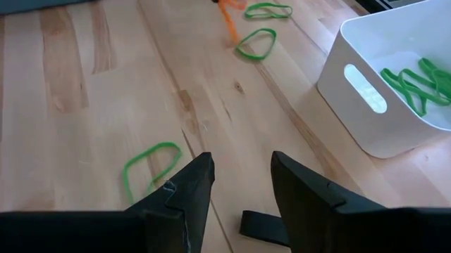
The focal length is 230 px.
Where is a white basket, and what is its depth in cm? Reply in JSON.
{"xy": [384, 39], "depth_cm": 29.1}
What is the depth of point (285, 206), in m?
0.088
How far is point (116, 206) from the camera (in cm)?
20.9
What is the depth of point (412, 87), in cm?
28.2
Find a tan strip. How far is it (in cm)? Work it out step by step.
Position in the image: (68, 95)
Edges: (43, 63), (78, 57)
Size in the image = sqrt((78 - 43)^2 + (63 - 57)^2) = 36 px
Physical size ≈ 4.2 cm
Distance = focal length * physical size / size in the image = 230 * 4.2 / 36 = 26.8 cm
